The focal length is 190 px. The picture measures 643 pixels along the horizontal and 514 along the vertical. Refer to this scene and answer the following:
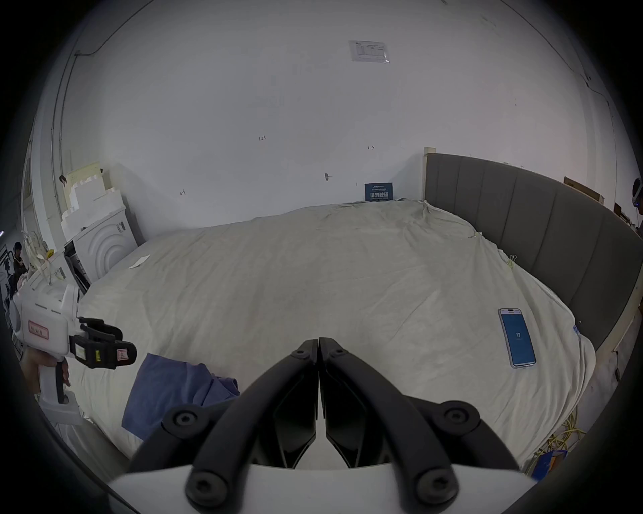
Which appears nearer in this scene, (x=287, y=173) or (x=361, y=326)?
(x=361, y=326)

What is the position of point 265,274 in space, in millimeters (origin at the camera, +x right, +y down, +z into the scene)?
(-165, 50, 540)

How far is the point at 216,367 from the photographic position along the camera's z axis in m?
0.29

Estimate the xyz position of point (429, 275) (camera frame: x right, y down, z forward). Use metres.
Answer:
(0.277, 0.047, 0.439)

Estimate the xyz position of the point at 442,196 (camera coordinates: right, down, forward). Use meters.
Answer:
(0.593, -0.297, 0.783)

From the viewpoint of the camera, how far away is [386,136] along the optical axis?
0.90m

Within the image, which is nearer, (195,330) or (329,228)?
(195,330)

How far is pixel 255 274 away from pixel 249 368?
0.991 feet

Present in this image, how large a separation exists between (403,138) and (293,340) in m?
1.15

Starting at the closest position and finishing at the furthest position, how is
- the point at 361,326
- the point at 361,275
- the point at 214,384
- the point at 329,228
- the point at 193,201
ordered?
the point at 214,384
the point at 361,326
the point at 361,275
the point at 329,228
the point at 193,201

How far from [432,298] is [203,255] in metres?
0.82

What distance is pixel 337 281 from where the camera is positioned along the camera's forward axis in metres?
0.48

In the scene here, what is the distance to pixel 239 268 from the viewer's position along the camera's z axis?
1.927 ft

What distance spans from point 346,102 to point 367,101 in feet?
0.40

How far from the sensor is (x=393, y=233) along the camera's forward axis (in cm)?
66.0

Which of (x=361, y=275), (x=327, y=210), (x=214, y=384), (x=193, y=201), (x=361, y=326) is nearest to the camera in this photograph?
(x=214, y=384)

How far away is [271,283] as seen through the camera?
0.50 metres

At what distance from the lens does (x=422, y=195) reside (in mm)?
1042

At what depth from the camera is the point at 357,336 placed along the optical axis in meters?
0.34

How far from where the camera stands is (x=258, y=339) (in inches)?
13.82

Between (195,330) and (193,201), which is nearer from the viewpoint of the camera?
(195,330)

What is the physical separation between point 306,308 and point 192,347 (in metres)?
0.28

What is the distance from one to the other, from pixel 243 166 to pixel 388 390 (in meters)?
1.20
